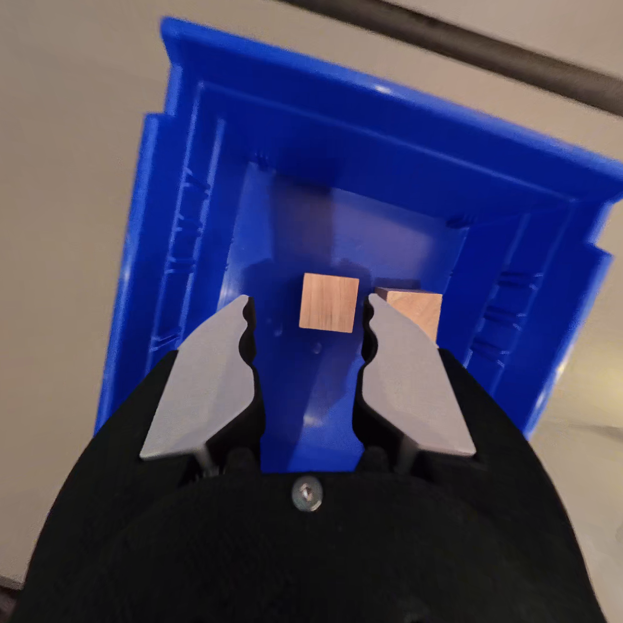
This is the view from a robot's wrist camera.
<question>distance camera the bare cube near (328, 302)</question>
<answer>0.184 m.</answer>
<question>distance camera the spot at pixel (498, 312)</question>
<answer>0.165 m.</answer>
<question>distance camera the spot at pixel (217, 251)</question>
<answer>0.193 m.</answer>
